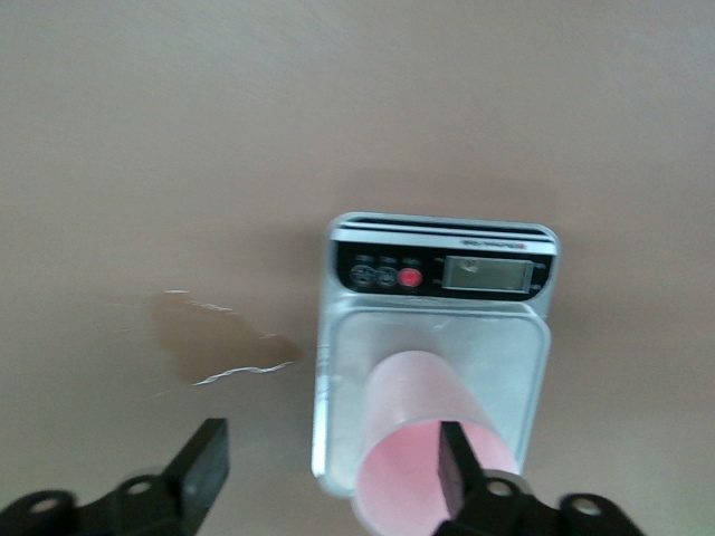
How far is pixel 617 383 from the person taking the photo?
331 millimetres

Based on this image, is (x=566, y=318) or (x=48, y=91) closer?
(x=48, y=91)

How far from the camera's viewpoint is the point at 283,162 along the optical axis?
0.265 meters

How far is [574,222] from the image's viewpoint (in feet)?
0.945

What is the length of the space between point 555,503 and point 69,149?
44.8 cm

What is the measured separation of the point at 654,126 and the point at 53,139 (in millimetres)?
366

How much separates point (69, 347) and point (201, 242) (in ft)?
0.399

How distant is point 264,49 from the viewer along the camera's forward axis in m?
0.244

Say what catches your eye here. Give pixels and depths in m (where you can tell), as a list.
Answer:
- darker stain (212, 347): 0.301 m
- small light-pink tapered plastic cup (430, 442)

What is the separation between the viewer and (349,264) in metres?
0.267

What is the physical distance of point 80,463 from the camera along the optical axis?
1.065ft

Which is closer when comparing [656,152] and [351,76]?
[351,76]

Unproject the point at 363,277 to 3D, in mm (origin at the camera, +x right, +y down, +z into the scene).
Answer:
(2, 3, 270)

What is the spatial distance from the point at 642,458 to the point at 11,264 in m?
0.492

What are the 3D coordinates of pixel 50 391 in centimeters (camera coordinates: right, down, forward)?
(-22.0, 8.4, 30.4)

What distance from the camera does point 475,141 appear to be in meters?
0.268

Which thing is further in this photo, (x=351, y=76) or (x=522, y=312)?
(x=522, y=312)

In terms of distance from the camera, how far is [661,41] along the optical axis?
0.837 feet
